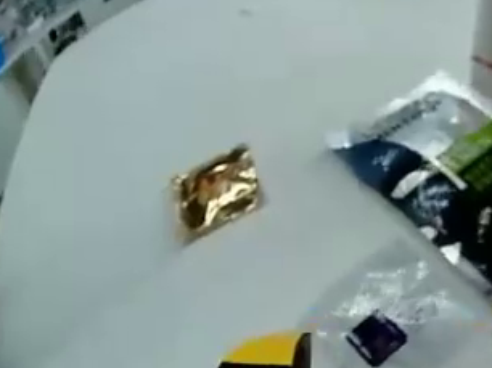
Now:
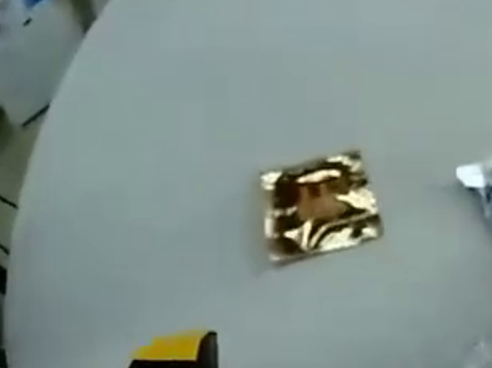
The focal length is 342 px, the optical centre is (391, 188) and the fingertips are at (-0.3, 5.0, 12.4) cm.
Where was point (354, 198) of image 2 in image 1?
[242, 178]
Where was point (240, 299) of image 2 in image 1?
[161, 279]
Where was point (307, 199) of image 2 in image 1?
[206, 188]
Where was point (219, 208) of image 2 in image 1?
[143, 212]
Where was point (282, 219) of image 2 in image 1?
[187, 208]
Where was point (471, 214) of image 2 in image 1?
[343, 171]
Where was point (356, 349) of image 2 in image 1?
[249, 297]
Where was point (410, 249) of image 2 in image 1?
[291, 210]
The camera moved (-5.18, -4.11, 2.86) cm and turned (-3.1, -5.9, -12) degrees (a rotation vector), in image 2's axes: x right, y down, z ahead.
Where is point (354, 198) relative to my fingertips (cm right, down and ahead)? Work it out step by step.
Match in image 1: (242, 178)
Lens distortion: too large to triangulate
Depth ≈ 19.3 cm
Right of the camera = (x − centre x) × depth / focal length = (354 − 391) × 19.3 / 342 = -2.1 cm
Down from the camera = (y − centre y) × depth / focal length = (198 − 188) × 19.3 / 342 = 0.6 cm
Offset = (right, down, depth) − fingertips = (-2.1, 0.6, 19.3) − (-0.3, 5.0, 12.4) = (-1.8, -4.4, 6.9) cm
Between the fingers? no
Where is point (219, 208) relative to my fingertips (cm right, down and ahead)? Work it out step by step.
Match in image 1: (143, 212)
Lens distortion: too large to triangulate
Depth ≈ 18.8 cm
Right of the camera ≈ -10.4 cm
Down from the camera ≈ 1.2 cm
Offset = (right, down, depth) − fingertips = (-10.4, 1.2, 18.8) − (-0.3, 5.0, 12.4) = (-10.1, -3.8, 6.4) cm
Between the fingers? no
